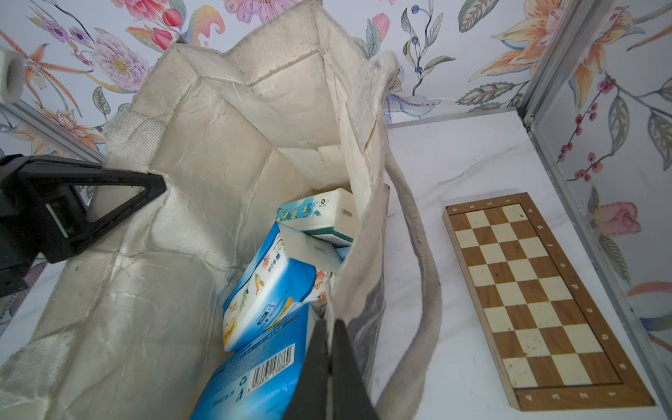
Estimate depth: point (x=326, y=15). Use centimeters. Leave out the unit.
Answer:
16.3
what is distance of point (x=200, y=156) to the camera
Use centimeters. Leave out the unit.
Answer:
24.5
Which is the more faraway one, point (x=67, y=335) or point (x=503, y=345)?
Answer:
point (x=503, y=345)
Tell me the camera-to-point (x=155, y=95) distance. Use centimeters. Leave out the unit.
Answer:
19.9
